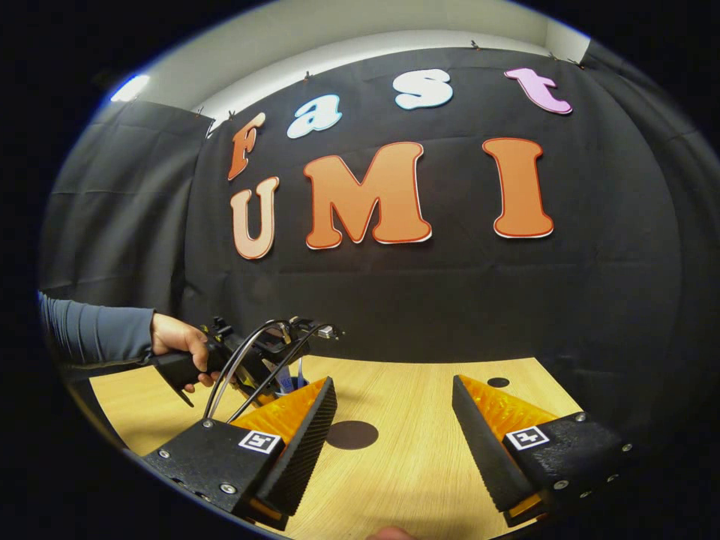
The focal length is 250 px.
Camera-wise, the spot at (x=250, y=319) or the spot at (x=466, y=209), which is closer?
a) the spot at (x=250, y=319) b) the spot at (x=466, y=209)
b
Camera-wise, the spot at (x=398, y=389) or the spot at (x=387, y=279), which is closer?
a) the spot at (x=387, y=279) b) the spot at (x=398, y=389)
b
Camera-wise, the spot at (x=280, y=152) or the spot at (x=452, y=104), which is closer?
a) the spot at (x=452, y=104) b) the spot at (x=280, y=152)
a
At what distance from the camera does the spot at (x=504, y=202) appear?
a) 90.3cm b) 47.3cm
b
